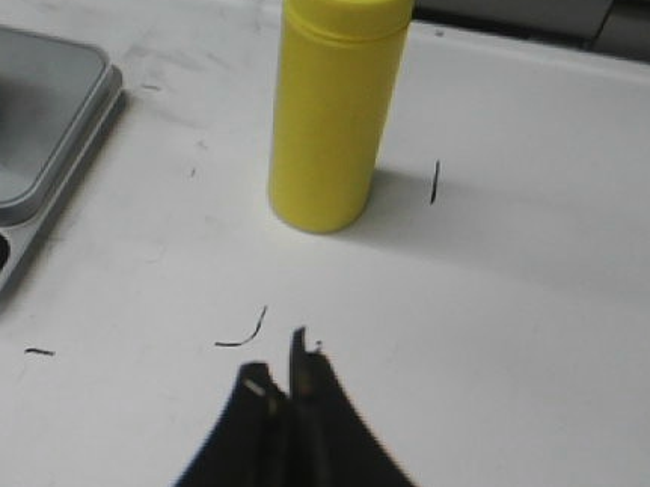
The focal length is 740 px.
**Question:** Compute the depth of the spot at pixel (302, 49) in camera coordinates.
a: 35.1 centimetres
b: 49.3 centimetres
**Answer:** a

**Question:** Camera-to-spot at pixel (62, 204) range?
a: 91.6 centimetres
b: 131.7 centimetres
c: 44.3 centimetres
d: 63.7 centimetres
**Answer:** c

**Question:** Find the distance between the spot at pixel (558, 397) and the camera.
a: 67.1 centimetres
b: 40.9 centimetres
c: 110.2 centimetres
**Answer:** b

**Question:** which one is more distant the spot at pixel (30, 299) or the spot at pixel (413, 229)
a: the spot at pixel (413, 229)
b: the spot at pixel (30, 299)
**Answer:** a

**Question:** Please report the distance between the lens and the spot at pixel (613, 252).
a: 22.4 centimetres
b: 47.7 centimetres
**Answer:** b

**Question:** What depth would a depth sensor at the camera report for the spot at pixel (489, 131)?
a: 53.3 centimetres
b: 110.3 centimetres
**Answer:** a

